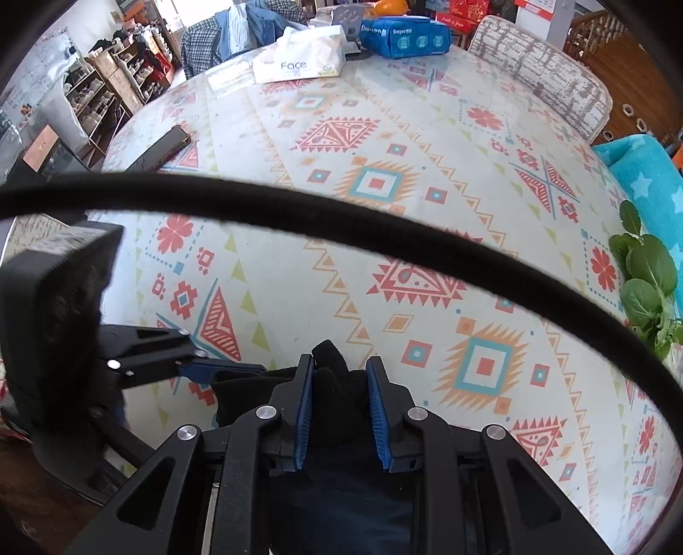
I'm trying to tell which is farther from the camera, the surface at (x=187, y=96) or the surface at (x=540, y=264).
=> the surface at (x=187, y=96)
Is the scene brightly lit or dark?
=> Brightly lit
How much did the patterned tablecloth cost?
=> I can't tell the tablecloth's price from a photo.
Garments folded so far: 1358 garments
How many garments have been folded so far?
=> 1358 garments
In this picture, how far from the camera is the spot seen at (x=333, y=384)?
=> 123 millimetres
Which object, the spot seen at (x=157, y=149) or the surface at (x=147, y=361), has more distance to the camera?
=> the spot seen at (x=157, y=149)
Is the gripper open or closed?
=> The gripper is partly closed, with dark fabric between its jaws and a gap left between them.
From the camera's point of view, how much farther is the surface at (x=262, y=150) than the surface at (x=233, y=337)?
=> 66 millimetres
